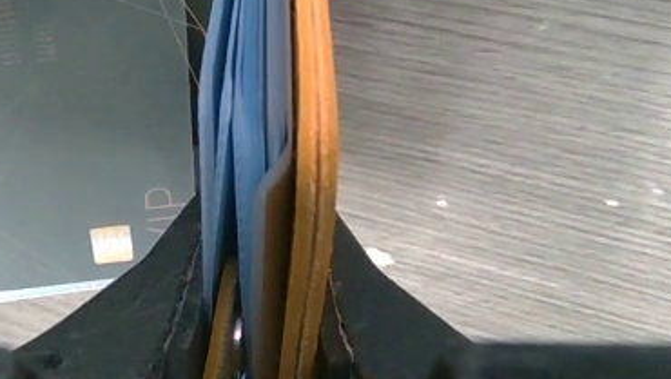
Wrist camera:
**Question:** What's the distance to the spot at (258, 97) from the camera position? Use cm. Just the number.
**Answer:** 10.0

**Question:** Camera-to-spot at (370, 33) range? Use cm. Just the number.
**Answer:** 21.4

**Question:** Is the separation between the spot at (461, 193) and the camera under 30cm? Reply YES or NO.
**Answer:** YES

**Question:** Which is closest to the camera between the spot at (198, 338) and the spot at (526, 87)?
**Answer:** spot at (198, 338)

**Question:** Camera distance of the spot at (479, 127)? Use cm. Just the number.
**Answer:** 21.6

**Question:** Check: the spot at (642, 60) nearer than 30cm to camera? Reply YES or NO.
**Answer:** YES

